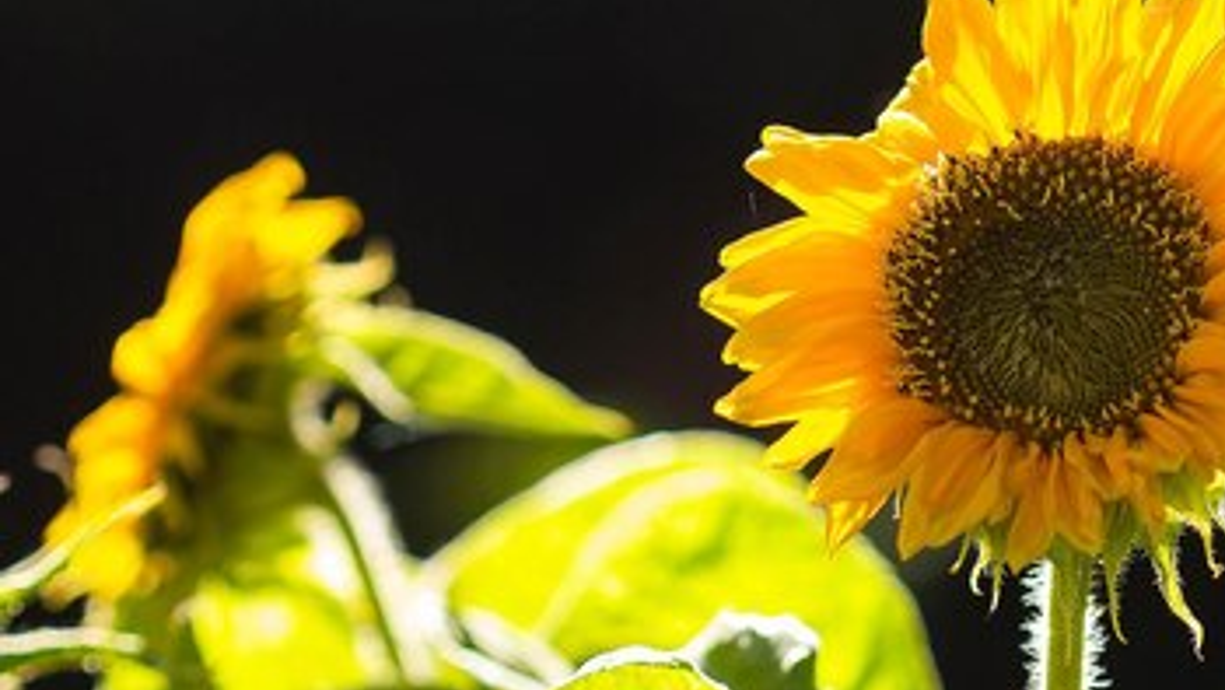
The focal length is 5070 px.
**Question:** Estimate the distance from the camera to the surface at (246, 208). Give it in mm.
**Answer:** Approx. 1207 mm.

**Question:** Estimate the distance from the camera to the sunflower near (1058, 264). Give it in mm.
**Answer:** Approx. 935 mm.

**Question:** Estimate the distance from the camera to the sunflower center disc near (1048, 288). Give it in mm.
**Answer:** Approx. 951 mm.

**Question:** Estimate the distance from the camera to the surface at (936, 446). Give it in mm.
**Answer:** Approx. 906 mm.

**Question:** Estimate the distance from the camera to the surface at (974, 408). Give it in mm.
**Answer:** Approx. 916 mm.

